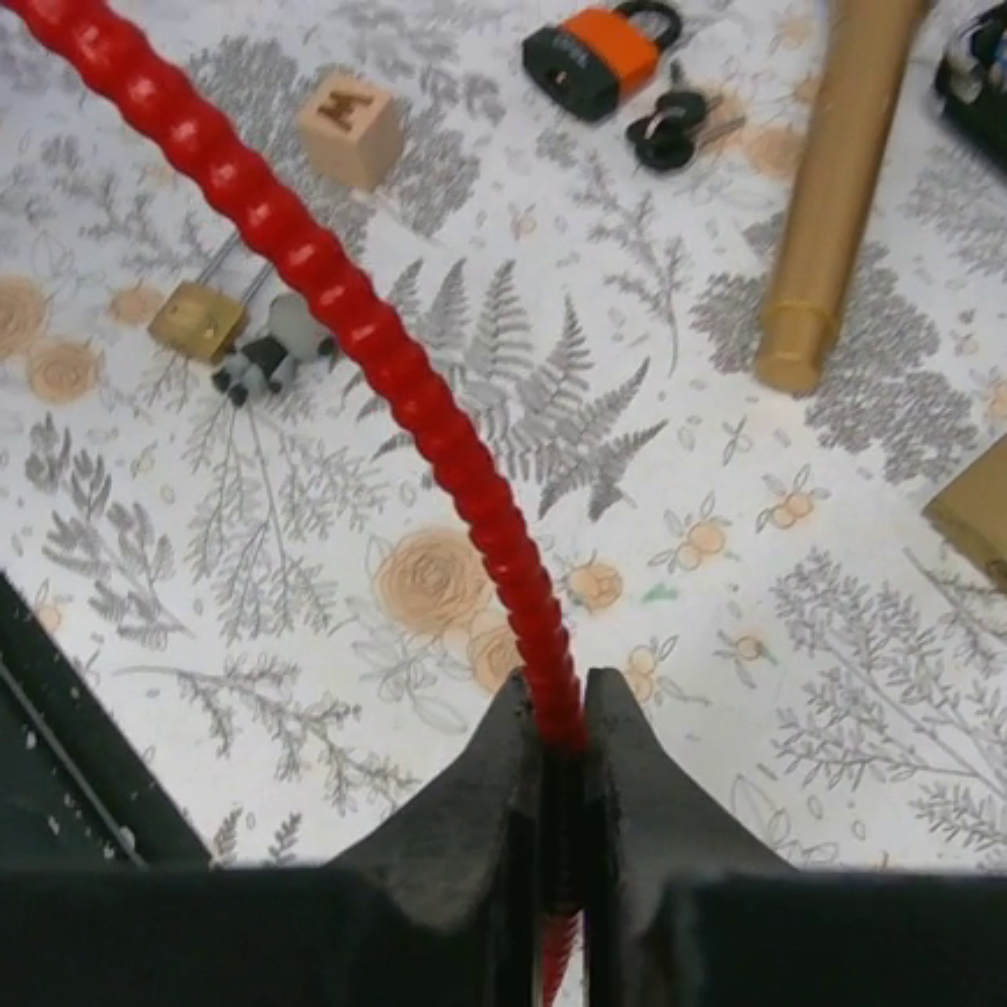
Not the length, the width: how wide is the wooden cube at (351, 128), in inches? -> 1.6 inches.
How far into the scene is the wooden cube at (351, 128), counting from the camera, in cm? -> 39.8 centimeters.
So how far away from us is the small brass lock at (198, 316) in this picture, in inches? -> 15.3 inches.
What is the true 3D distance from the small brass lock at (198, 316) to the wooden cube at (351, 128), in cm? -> 9.7 centimeters.
